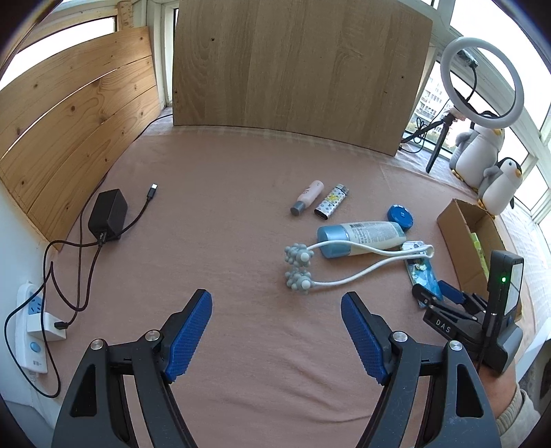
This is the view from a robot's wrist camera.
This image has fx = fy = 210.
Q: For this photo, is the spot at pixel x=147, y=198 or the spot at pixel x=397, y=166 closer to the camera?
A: That would be the spot at pixel x=147, y=198.
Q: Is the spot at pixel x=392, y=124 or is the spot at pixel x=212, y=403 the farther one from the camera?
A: Looks like the spot at pixel x=392, y=124.
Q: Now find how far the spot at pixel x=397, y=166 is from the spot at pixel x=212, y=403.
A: They're about 21.6 inches apart.
